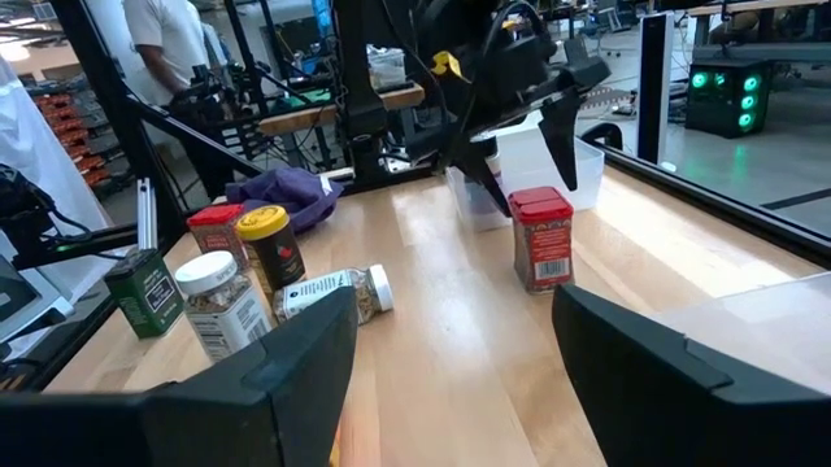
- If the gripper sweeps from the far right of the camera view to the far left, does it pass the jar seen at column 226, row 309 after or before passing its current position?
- After.
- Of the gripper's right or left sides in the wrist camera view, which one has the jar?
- Left.
